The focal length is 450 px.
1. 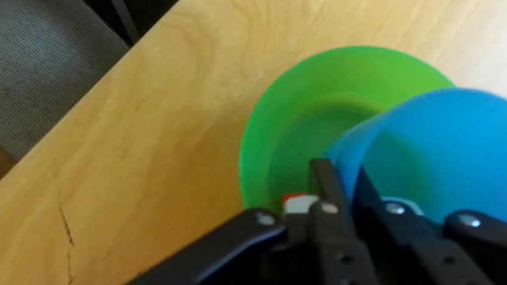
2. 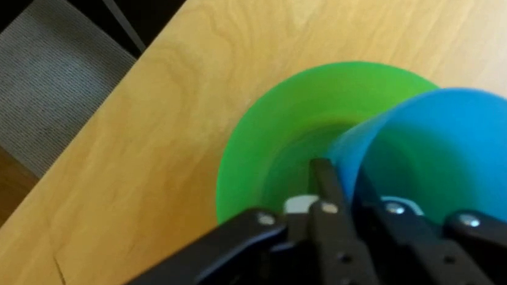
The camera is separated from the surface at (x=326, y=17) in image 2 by 10 inches.
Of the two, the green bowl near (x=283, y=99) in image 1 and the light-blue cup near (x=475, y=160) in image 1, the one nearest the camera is the light-blue cup.
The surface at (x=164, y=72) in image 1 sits 10 inches from the camera.
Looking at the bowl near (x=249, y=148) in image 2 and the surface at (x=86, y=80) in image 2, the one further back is the surface at (x=86, y=80) in image 2.
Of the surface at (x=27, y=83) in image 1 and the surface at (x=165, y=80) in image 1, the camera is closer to the surface at (x=165, y=80) in image 1.
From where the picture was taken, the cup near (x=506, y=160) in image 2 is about 7 inches away.
